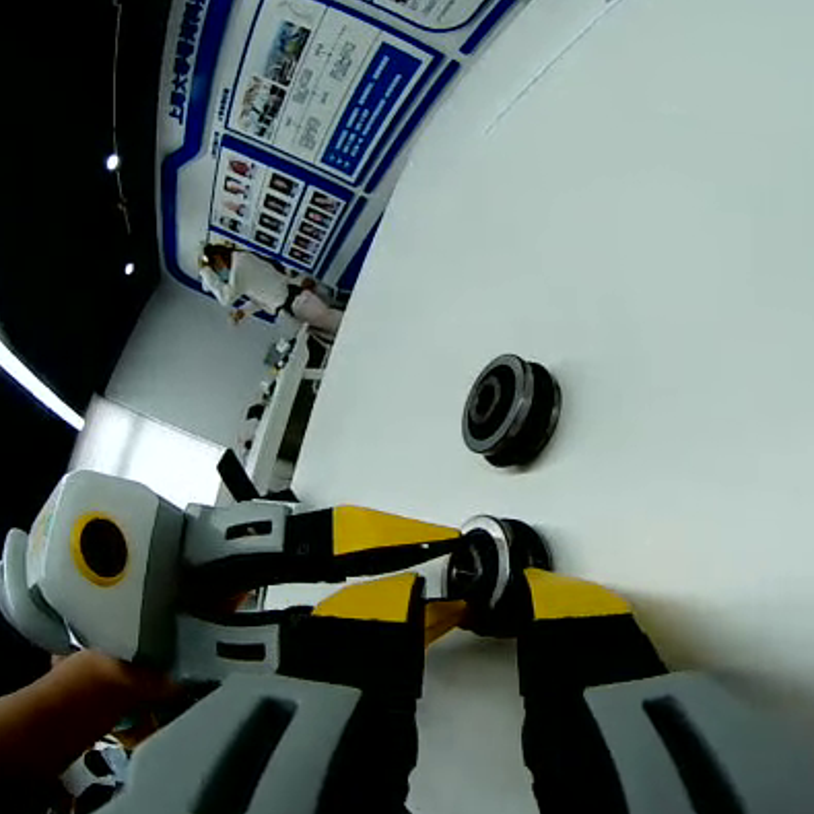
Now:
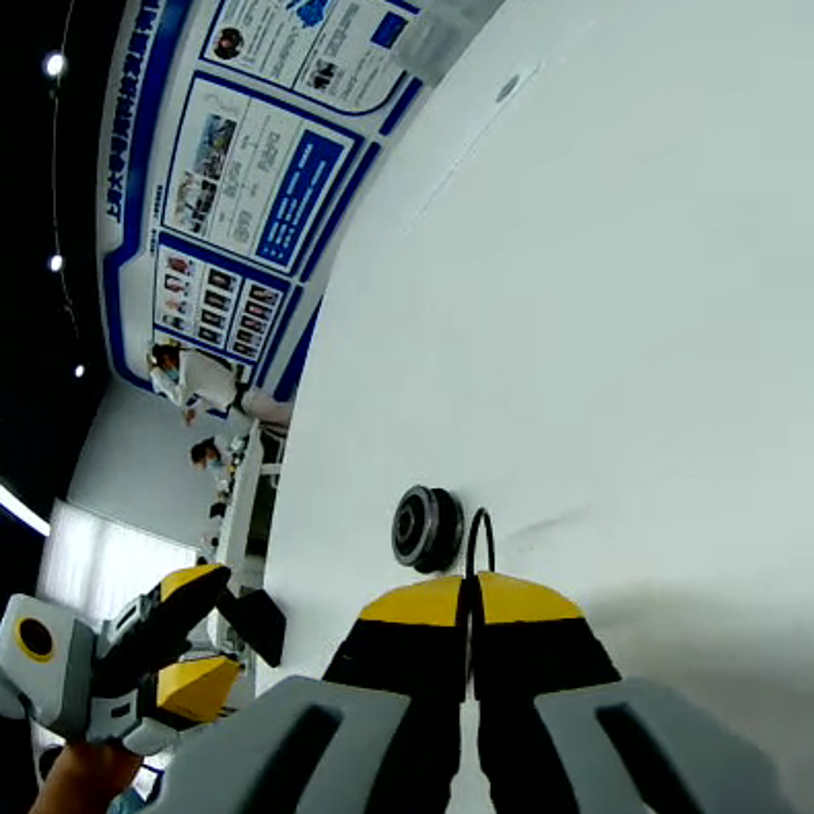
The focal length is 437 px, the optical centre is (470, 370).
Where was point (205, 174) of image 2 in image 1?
[274, 79]
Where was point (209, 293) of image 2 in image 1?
[269, 197]
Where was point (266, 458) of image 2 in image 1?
[311, 363]
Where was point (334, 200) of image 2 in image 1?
[407, 114]
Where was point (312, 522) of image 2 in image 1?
[354, 416]
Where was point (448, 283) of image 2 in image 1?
[548, 157]
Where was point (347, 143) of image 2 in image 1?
[425, 58]
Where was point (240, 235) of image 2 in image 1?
[306, 142]
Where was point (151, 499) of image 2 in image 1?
[189, 399]
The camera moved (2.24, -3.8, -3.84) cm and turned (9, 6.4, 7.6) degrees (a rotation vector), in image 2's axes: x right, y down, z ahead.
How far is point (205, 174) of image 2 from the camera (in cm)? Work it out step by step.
In image 1: (274, 79)
Lens distortion: too large to triangulate
Estimated depth ~ 203.9 cm
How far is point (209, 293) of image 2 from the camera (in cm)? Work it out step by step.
In image 1: (269, 197)
Lens distortion: too large to triangulate
Estimated depth ~ 278.4 cm
